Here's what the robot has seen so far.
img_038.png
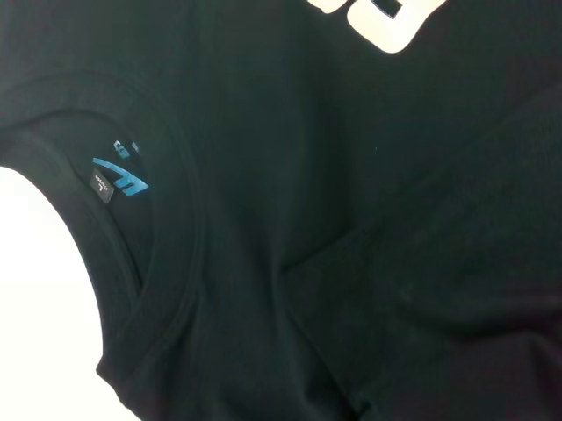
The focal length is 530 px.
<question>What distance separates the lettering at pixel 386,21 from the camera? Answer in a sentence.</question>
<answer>It's about 246 millimeters away.</answer>
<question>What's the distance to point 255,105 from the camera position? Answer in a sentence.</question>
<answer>I'd say 276 millimeters.</answer>
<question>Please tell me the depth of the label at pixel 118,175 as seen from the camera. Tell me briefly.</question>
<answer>About 308 millimeters.</answer>
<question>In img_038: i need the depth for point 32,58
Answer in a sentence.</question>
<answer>Point 32,58 sits about 333 millimeters away.</answer>
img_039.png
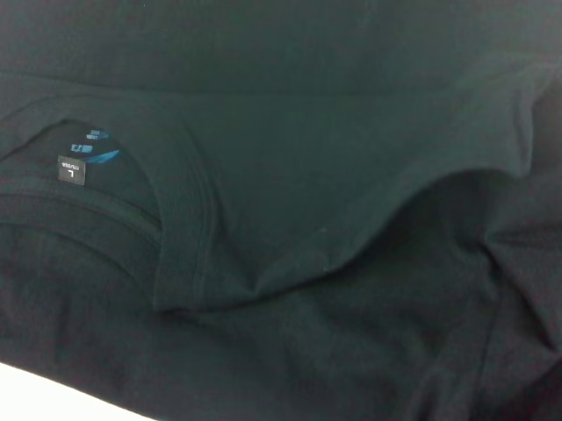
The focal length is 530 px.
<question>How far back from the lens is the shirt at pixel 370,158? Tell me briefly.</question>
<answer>About 252 millimeters.</answer>
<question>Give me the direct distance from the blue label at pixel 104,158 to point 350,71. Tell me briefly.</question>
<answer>Straight line: 145 millimeters.</answer>
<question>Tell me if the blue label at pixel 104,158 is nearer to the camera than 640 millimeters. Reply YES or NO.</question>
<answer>YES</answer>
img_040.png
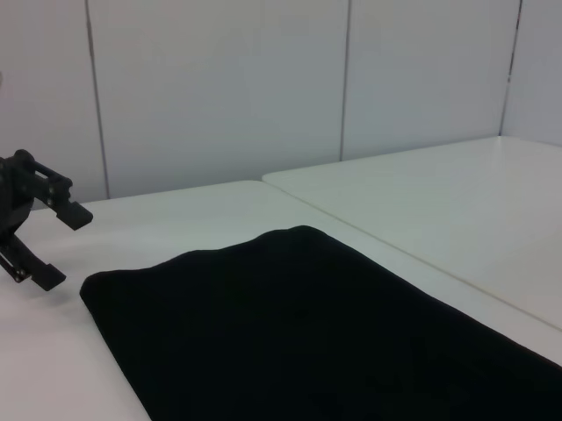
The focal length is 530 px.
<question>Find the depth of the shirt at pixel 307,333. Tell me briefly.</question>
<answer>Roughly 410 millimeters.</answer>
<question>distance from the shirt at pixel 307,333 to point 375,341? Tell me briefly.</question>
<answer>Straight line: 51 millimeters.</answer>
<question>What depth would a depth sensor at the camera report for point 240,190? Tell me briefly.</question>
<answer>Maybe 776 millimeters.</answer>
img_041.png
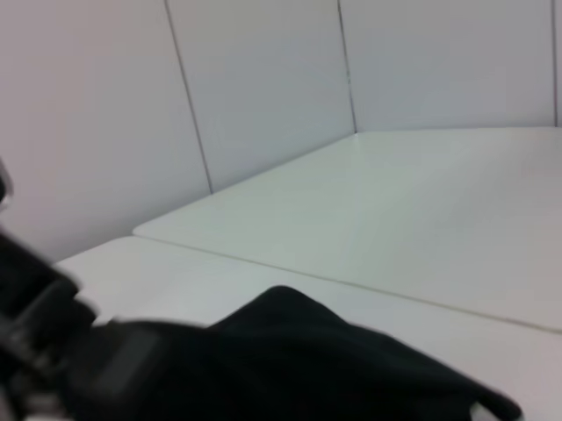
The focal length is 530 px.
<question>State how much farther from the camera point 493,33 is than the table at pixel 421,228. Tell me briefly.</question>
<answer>Looks like 321 millimeters.</answer>
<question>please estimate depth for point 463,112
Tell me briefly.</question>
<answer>Around 995 millimeters.</answer>
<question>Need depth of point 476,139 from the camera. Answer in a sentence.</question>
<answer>It's 919 millimeters away.</answer>
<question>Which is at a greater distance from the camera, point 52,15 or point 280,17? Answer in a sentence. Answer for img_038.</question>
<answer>Point 52,15 is more distant.</answer>
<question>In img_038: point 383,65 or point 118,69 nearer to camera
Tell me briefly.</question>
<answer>Should be point 383,65.</answer>
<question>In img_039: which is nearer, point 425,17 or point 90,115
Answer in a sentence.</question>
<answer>The nearer one is point 425,17.</answer>
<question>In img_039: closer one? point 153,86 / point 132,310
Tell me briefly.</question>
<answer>Point 132,310, by the look of it.</answer>
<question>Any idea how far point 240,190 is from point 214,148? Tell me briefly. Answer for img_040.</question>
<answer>Somewhere around 107 millimeters.</answer>
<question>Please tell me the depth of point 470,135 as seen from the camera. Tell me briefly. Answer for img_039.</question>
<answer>About 240 millimeters.</answer>
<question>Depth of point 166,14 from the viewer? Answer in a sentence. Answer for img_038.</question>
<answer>The camera is 302 millimeters from point 166,14.</answer>
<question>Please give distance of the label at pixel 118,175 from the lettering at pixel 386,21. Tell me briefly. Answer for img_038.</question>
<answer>Just about 169 millimeters.</answer>
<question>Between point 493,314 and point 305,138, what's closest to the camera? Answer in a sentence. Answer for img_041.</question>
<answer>It looks like point 493,314 is nearer.</answer>
